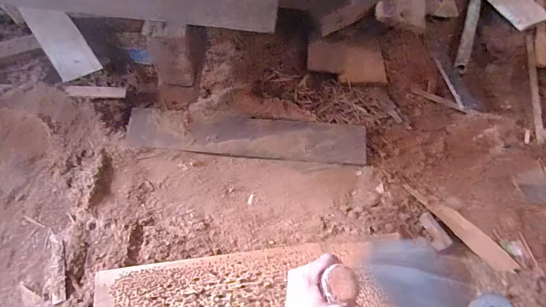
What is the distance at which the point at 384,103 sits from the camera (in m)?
0.795

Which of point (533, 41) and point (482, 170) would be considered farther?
point (533, 41)

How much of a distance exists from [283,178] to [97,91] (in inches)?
17.06

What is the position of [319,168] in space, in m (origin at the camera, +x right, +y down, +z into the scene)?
(0.093, 0.031, 0.691)

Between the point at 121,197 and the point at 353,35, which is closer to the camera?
the point at 121,197

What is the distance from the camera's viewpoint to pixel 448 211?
705 millimetres

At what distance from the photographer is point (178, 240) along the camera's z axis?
2.018ft

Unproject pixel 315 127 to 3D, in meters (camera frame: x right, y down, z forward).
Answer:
(0.089, -0.054, 0.719)

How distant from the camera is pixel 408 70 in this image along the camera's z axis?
0.845 meters

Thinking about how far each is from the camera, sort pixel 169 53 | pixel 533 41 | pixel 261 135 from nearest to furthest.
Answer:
pixel 169 53
pixel 261 135
pixel 533 41

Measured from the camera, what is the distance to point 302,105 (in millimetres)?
743

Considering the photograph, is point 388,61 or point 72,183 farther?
point 388,61

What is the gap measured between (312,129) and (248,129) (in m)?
0.134

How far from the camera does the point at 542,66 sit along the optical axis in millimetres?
878

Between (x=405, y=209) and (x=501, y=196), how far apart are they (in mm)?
214

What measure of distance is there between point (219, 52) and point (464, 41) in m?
0.611

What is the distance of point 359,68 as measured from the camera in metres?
0.826

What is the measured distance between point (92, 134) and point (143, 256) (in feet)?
0.900

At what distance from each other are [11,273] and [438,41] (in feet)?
3.381

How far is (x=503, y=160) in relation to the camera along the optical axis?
2.519 ft

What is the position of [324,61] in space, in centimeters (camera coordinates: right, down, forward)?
(12.2, -21.7, 81.7)

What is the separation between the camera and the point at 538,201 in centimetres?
72.6

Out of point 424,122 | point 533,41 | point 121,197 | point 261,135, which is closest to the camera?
point 121,197
